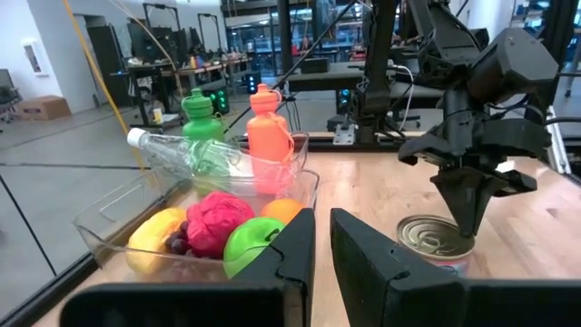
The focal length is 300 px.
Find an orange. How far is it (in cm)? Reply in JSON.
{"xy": [283, 208], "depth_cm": 37.4}
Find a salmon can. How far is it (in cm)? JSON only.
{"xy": [428, 234], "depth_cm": 35.2}
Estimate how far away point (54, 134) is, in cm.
472.1
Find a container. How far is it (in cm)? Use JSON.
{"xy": [107, 222], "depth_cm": 36.7}
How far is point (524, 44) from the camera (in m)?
0.33
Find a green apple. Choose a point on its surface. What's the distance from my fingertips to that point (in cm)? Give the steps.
Where the fingertips would meet: at (320, 217), depth ~ 11.0 cm
Green apple: at (252, 235), depth ~ 29.9 cm
Forward = object depth - fingertip depth = 29.9 - 11.0 = 18.9 cm
Right of the fingertips ~ -5.1 cm
Down from the fingertips ~ 5.1 cm
Distance = sqrt(forward**2 + right**2 + down**2) = sqrt(18.9**2 + (-5.1)**2 + 5.1**2) = 20.2 cm
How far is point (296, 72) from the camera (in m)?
1.23
